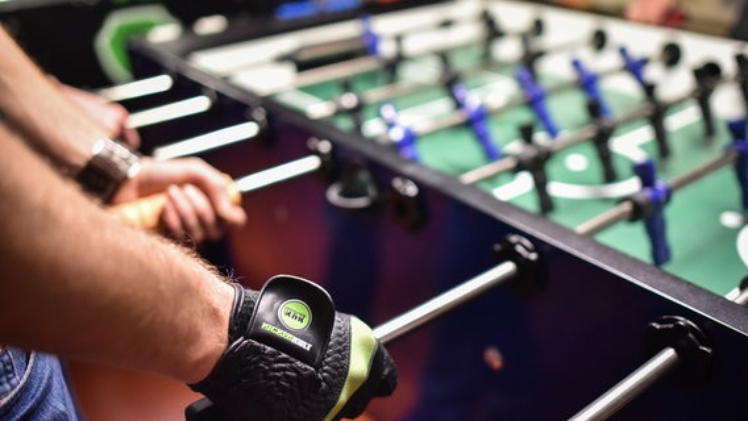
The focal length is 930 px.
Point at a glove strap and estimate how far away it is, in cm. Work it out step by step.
Position in the image: (294, 319)
Opposite edges: (265, 284), (323, 357)
Apparent span = sqrt((323 - 265)^2 + (357 - 284)^2) = 93 px
Actual span: about 7.6 cm
Depth = focal length * actual span / apparent span = 930 * 7.6 / 93 = 76.0 cm
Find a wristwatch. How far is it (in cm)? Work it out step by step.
Position in the image: (108, 169)
Opposite edges: (88, 191), (127, 146)
Apparent span = sqrt((127 - 88)^2 + (191 - 146)^2) = 60 px
Actual span: about 6.6 cm
Depth = focal length * actual span / apparent span = 930 * 6.6 / 60 = 102.3 cm
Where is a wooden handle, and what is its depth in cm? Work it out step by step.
Position in the image: (154, 208)
Opposite edges: (111, 212), (240, 192)
Apparent span = sqrt((240 - 111)^2 + (212 - 192)^2) = 131 px
Actual span: about 13.5 cm
Depth = focal length * actual span / apparent span = 930 * 13.5 / 131 = 95.8 cm
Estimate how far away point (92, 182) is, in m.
1.04
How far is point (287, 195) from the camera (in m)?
1.22
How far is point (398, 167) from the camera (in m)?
1.01
